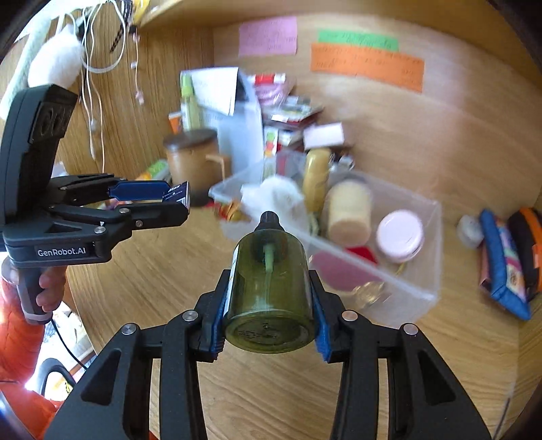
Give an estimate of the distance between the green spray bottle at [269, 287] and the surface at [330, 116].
The green spray bottle at [269, 287] and the surface at [330, 116] are 380mm apart.
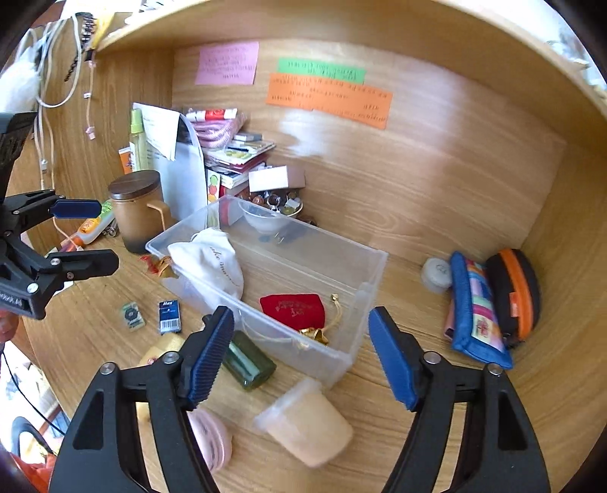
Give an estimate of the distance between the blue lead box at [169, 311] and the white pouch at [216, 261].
The blue lead box at [169, 311] and the white pouch at [216, 261] are 93mm apart.
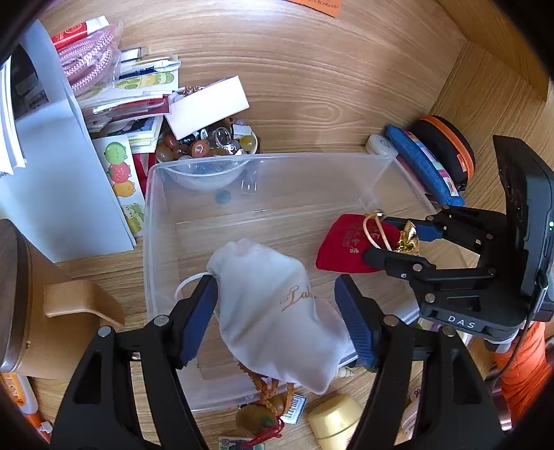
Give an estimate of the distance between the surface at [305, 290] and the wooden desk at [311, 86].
The surface at [305, 290] and the wooden desk at [311, 86] are 263mm apart.
